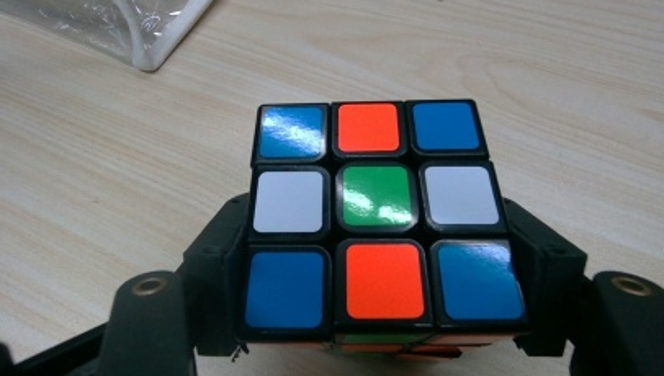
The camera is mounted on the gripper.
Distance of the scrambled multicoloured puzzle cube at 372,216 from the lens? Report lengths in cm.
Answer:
Roughly 6.8 cm.
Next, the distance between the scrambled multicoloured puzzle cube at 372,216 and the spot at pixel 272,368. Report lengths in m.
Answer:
Best guess: 0.074 m.
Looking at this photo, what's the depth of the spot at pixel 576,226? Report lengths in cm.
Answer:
Close to 13.1 cm.
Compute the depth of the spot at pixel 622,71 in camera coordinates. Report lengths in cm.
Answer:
I'd say 16.7 cm.
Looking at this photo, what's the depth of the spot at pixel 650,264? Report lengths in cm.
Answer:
12.3 cm, roughly.
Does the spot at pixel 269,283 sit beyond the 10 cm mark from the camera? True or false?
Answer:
false
